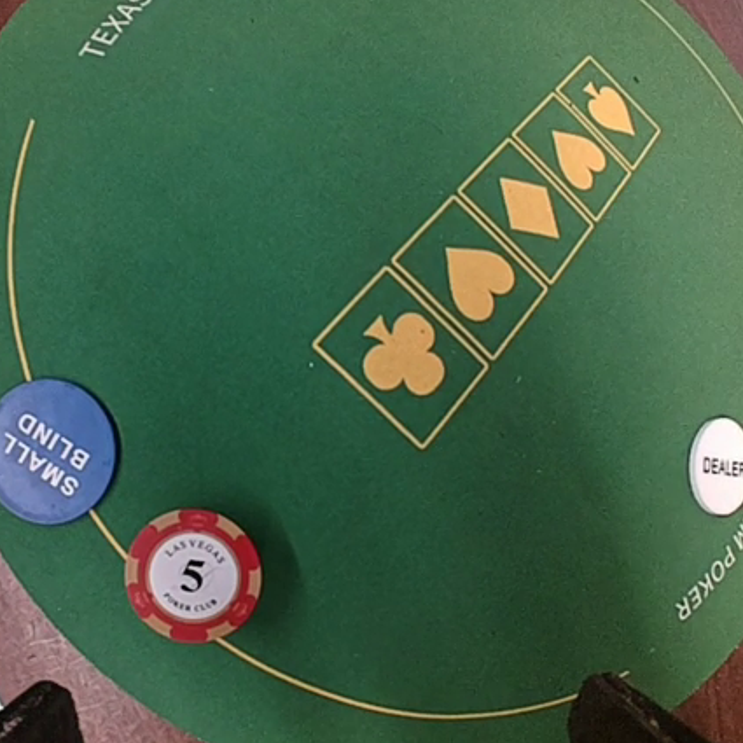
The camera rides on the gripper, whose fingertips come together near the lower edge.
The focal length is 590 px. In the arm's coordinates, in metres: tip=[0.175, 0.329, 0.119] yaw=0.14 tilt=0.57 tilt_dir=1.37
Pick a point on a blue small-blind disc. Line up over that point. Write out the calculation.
Blue small-blind disc: at (51, 448)
Spot straight below the gripper: (261, 604)
Error right in the image ≈ -0.071 m
Error up in the image ≈ 0.053 m
Image right, in the arm's axes = (cos(yaw), sin(yaw)) = (cos(0.14), sin(0.14)) = (0.990, 0.140)
Image up, in the arm's axes = (-sin(yaw), cos(yaw)) = (-0.140, 0.990)
Move = error right * image right + error up * image up = -0.071 * (0.990, 0.140) + 0.053 * (-0.140, 0.990) = (-0.078, 0.043) m
Target = tip + move = (0.175, 0.329) + (-0.078, 0.043) = (0.097, 0.372) m
Length of the move = sqrt((-0.078)^2 + 0.043^2) = 0.089 m
Lined up before moving (within 0.02 m)? 0.089 >= 0.02, so no
